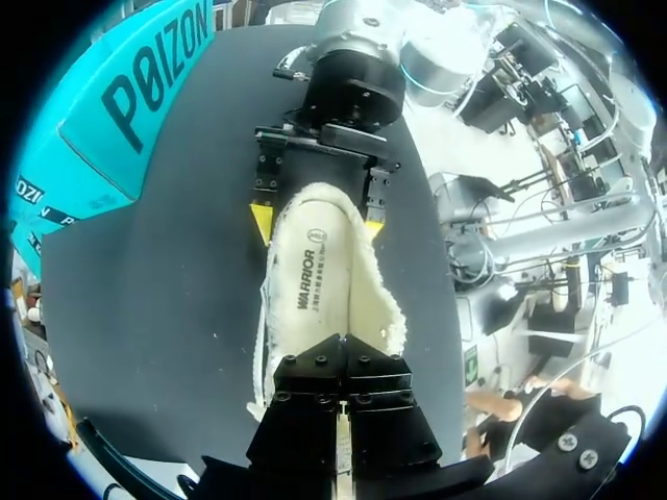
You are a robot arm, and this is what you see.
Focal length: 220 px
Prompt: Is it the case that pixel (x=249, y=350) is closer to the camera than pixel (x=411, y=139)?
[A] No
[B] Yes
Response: B

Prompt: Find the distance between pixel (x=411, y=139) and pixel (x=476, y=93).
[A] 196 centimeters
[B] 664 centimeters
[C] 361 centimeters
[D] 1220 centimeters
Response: A

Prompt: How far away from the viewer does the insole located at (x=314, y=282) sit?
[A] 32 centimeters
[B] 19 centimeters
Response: B

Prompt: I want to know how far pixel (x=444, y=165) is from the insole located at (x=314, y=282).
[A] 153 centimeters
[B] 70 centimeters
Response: A

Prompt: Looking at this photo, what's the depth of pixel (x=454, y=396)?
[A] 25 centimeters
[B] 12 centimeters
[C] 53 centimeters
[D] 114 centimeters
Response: A

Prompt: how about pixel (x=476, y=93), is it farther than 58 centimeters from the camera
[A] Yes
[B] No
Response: A

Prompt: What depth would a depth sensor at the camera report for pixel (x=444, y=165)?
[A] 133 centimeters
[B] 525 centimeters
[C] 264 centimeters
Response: A

